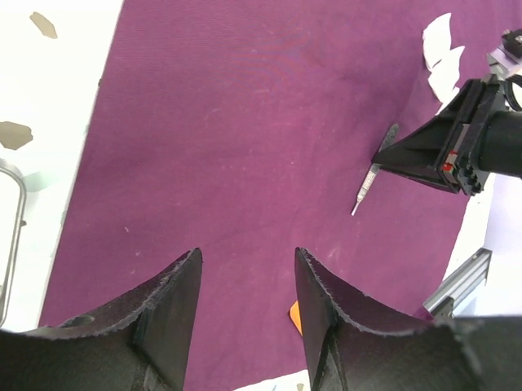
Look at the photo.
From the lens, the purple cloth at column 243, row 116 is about 24.4 cm away.
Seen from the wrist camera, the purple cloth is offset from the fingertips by 0.8 cm left.
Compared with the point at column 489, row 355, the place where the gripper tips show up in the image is higher.
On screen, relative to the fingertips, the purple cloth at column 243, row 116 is higher.
